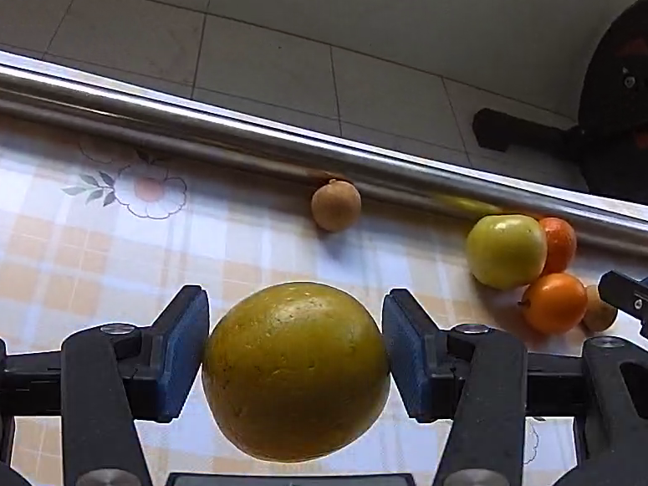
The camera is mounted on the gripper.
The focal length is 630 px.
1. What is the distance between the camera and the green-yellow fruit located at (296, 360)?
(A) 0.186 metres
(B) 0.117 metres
B
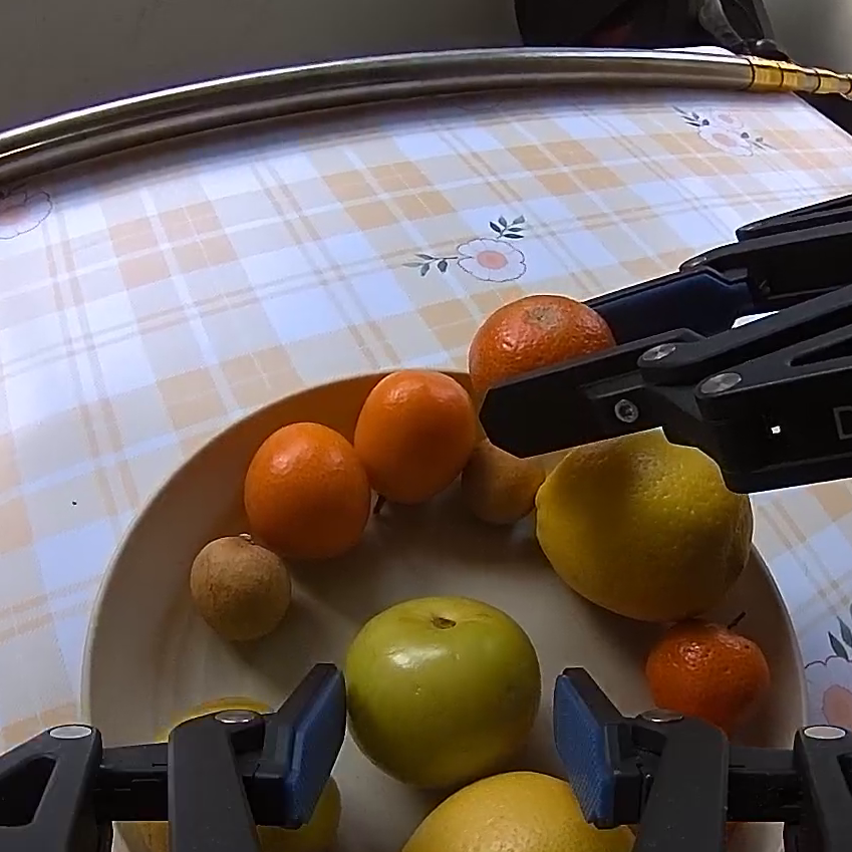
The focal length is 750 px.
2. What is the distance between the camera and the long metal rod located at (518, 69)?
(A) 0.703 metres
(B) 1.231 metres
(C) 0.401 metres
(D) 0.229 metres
C
